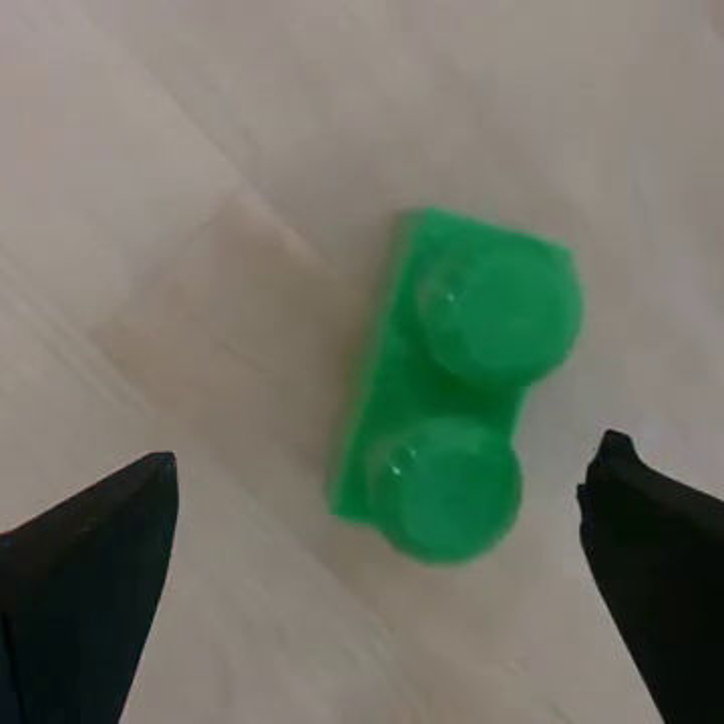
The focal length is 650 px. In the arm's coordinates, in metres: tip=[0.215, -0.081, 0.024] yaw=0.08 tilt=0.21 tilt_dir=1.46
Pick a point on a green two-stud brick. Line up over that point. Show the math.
Green two-stud brick: pixel (455, 387)
Where the gripper would land: (368, 466)
Gap right in the picture ~ 0.016 m
Gap up in the picture ~ 0.013 m
Picture right, in the arm's axes = (cos(yaw), sin(yaw)) = (cos(0.08), sin(0.08)) = (0.997, 0.080)
Picture up, in the arm's axes = (-sin(yaw), cos(yaw)) = (-0.080, 0.997)
Move = gap right * picture right + gap up * picture up = 0.016 * (0.997, 0.080) + 0.013 * (-0.080, 0.997) = (0.015, 0.014) m
Goal = tip + move = (0.215, -0.081) + (0.015, 0.014) = (0.230, -0.067) m
Distance to move = sqrt(0.015**2 + 0.014**2) = 0.021 m
Lined up to begin with (within 0.02 m)? 0.021 >= 0.02, so no
